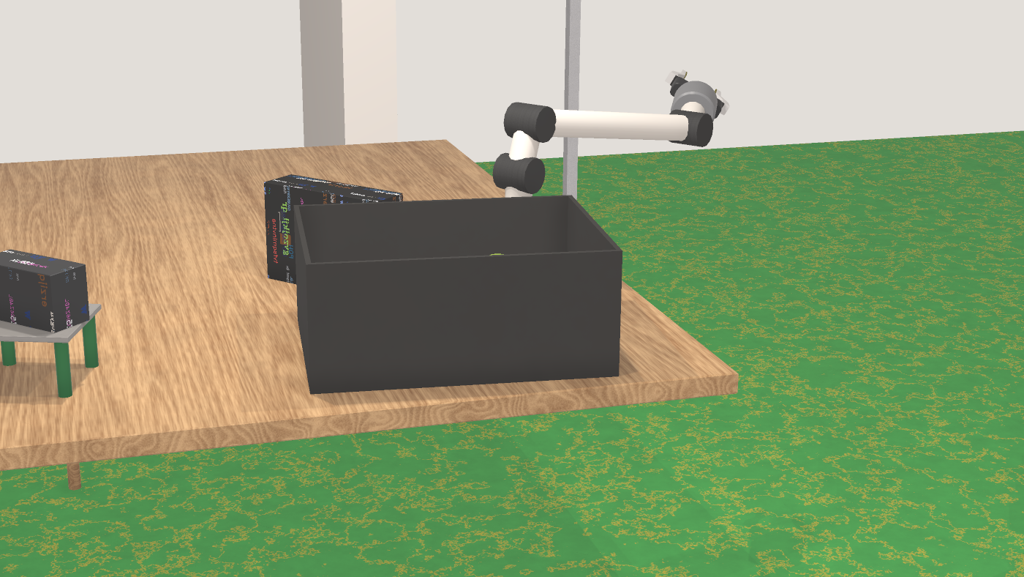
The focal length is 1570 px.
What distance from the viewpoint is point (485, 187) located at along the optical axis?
3.043m

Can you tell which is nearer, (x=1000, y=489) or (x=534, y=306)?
(x=534, y=306)

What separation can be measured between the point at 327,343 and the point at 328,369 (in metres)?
0.034

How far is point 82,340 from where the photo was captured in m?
2.163

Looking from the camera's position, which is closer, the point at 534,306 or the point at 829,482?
the point at 534,306

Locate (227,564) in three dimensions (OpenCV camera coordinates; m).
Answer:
(-0.588, 0.572, 3.249)

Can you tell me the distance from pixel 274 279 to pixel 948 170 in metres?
4.931

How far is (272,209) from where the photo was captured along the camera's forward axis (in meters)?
2.410

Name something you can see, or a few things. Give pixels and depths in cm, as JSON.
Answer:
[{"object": "box", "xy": [42, 291], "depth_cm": 193.2}]

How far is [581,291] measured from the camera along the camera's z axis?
200.0cm

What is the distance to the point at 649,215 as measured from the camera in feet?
19.761

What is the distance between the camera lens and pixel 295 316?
7.450 feet

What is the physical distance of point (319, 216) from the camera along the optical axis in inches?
87.02

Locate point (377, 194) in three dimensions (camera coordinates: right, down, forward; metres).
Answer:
(-0.200, -0.140, 2.335)

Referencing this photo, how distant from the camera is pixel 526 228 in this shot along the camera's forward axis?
7.452ft

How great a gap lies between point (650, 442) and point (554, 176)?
9.454 ft

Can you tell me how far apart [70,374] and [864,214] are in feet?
14.903

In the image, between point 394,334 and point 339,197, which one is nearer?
point 394,334
